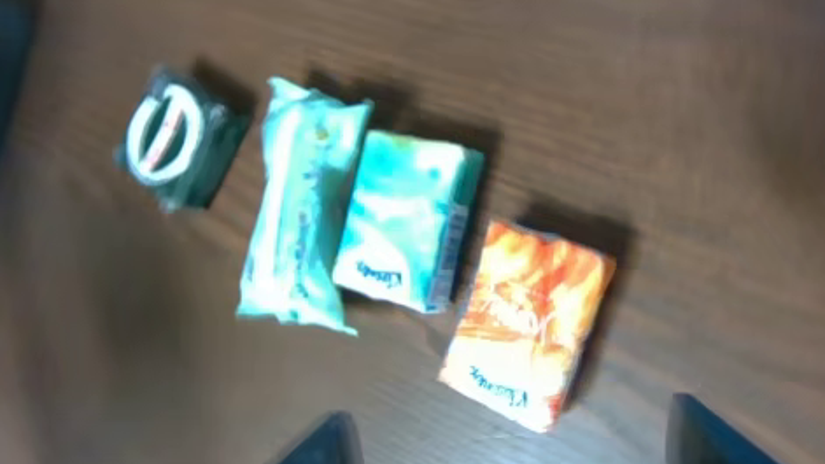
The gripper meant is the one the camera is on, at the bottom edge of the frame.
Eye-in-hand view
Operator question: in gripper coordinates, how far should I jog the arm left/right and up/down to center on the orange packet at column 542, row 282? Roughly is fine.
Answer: 2 centimeters to the right and 3 centimeters down.
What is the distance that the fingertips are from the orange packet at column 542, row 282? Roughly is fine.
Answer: 13 centimeters.
